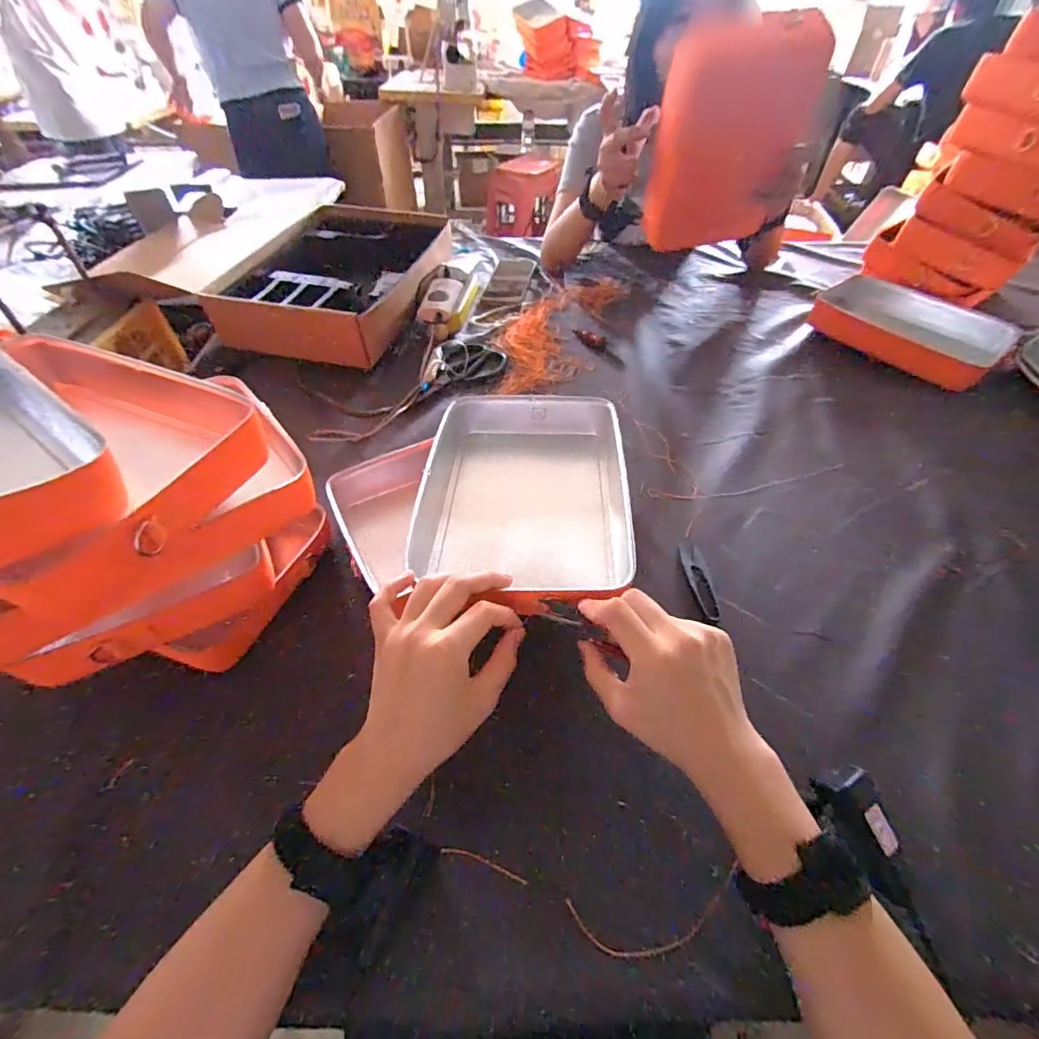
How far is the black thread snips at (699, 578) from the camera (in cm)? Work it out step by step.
Opposite edges: (683, 541), (717, 625)
True span ≈ 9.0 cm
Span in the image = sqrt((717 - 683)^2 + (625 - 541)^2) = 91 px
Focal length ≈ 490 px
Distance = focal length * true span / span in the image = 490 * 9.0 / 91 = 48.5 cm
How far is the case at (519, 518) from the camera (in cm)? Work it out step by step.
Opposite edges: (408, 532), (634, 532)
True span ≈ 22.2 cm
Span in the image = 634 - 408 = 226 px
Distance = focal length * true span / span in the image = 490 * 22.2 / 226 = 48.1 cm
